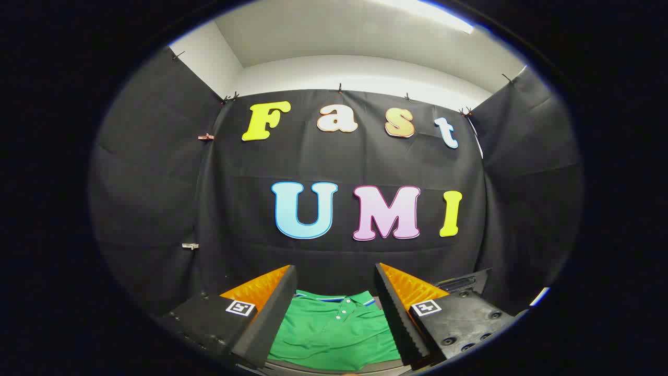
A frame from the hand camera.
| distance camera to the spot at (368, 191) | 83.5 cm. |
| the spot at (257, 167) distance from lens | 81.7 cm. |
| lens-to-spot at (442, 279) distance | 75.6 cm. |
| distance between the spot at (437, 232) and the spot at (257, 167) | 108.1 cm. |
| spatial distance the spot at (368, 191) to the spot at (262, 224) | 56.5 cm. |
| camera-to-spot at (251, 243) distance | 74.6 cm. |
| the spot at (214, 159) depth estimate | 80.0 cm. |
